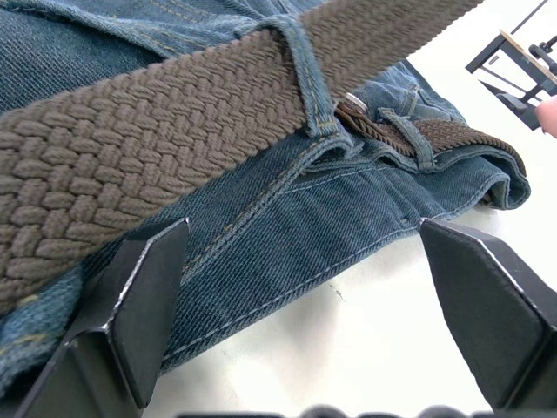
What depth would a depth sensor at the camera report for the spot at x=470, y=345? Tell me briefly. The spot at x=470, y=345 sits 7.8 cm from the camera.
depth check: the spot at x=117, y=282 vs the spot at x=135, y=126, which is farther
Answer in a sentence. Out of the spot at x=117, y=282 and the spot at x=135, y=126, the one further from the camera is the spot at x=135, y=126.
Depth reading at the spot at x=373, y=187? Answer in a sentence. In this image, the depth of the spot at x=373, y=187 is roughly 15.7 cm.
What is the Euclidean distance between the spot at x=452, y=135 and the spot at x=135, y=126? Answer in a sentence. The spot at x=135, y=126 lies at a distance from the spot at x=452, y=135 of about 19.7 cm.
please estimate depth for the spot at x=452, y=135
Tell me briefly. The spot at x=452, y=135 sits 21.4 cm from the camera.
Determine the distance from the spot at x=373, y=187 to the spot at x=182, y=392. Answer in a sentence. Taking depth into account, the spot at x=373, y=187 and the spot at x=182, y=392 are 11.4 cm apart.
